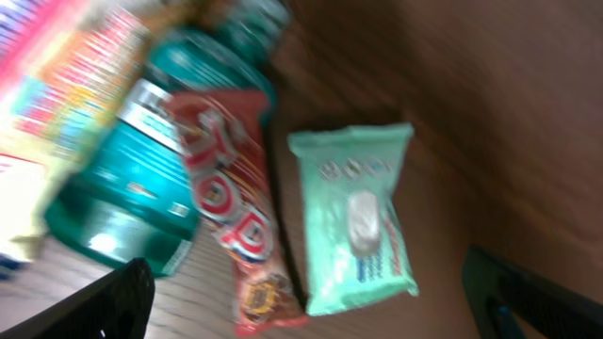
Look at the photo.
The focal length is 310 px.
For the spot at pixel column 40, row 220 and the spot at pixel column 40, row 43, whose distance to the camera is larger?
A) the spot at pixel column 40, row 220
B) the spot at pixel column 40, row 43
A
What's the camera's distance to the spot at pixel column 501, row 313?
A) 7.8 cm
B) 12.7 cm
C) 20.6 cm
A
Please report the distance between the lens and the spot at pixel column 169, row 56.
A) 15.6 cm
B) 9.3 cm
A
Which is the more faraway one, the spot at pixel column 252, row 257 or the spot at pixel column 552, row 185?
A) the spot at pixel column 252, row 257
B) the spot at pixel column 552, row 185
B
The spot at pixel column 176, row 248 is how far from the camera?
A) 39.4 cm
B) 8.3 cm
C) 18.1 cm
C
